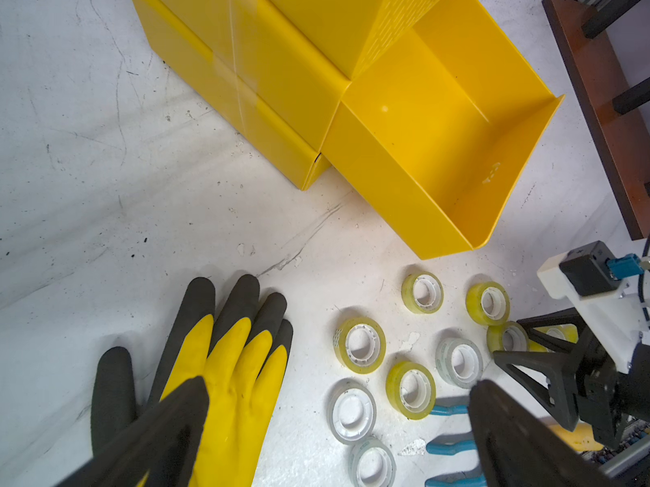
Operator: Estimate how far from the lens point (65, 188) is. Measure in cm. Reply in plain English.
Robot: In this image, the depth of point (65, 188) is roughly 24.7 cm.
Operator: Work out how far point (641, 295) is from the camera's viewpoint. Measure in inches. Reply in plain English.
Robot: Relative to the camera, point (641, 295) sits at a depth of 8.1 in.
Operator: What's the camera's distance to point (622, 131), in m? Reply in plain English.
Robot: Along the camera's viewing axis, point (622, 131) is 0.466 m out.
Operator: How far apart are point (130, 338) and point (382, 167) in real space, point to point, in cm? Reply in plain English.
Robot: The direct distance between point (130, 338) and point (382, 167) works out to 23.5 cm.
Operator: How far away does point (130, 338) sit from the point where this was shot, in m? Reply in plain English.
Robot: Point (130, 338) has a depth from the camera of 0.233 m.
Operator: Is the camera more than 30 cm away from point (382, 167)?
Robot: No
